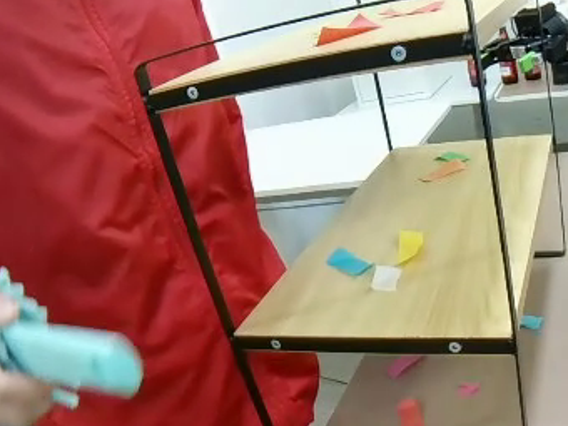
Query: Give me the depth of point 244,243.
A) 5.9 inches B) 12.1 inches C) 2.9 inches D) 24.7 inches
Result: D
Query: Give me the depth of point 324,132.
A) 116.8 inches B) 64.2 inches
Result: B
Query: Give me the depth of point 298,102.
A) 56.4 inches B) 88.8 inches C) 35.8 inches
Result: B
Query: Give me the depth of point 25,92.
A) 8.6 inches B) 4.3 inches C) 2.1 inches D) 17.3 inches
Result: D
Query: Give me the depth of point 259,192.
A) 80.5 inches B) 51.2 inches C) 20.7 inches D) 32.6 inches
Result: B
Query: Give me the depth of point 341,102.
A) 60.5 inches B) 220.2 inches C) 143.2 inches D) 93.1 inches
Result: D
